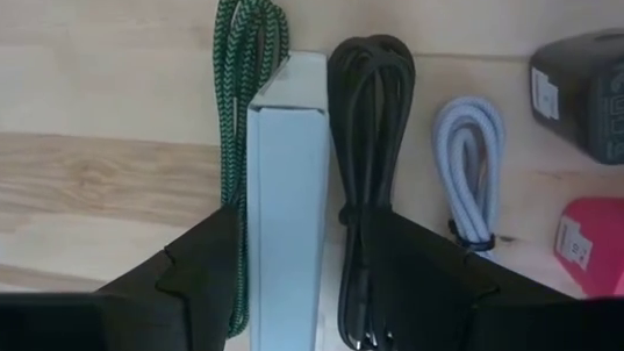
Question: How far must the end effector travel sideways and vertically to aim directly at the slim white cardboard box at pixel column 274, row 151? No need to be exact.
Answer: 1 cm to the left, 3 cm up.

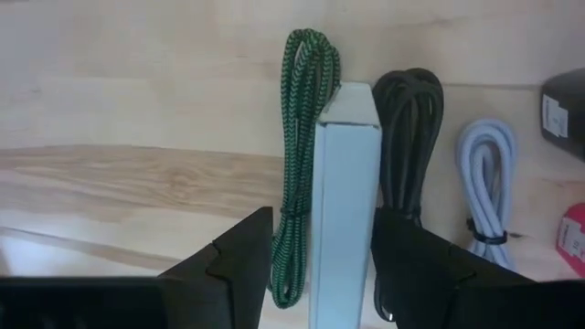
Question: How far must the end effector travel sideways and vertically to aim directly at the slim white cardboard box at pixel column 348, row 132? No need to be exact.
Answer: 0 cm to the right, 4 cm up.

